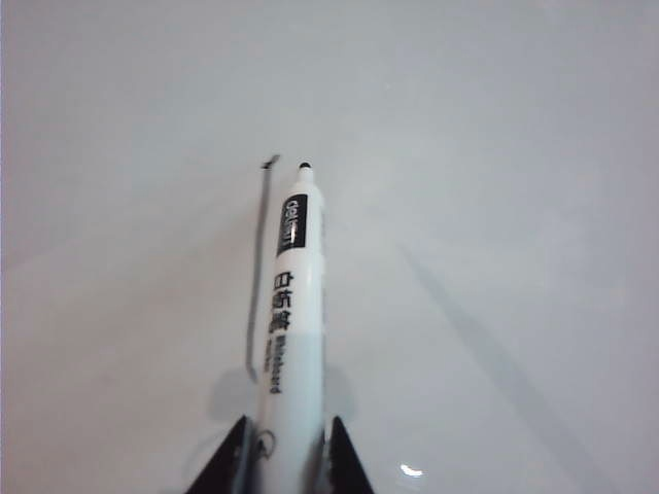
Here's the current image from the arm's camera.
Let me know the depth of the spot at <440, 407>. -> 24.7 cm
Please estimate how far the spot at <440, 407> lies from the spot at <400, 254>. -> 8.9 cm
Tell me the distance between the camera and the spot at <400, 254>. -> 21.9 cm
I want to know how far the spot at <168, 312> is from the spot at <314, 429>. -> 21.0 cm
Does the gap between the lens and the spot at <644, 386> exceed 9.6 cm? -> Yes
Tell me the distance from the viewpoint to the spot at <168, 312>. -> 28.4 cm
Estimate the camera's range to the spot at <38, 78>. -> 24.5 cm
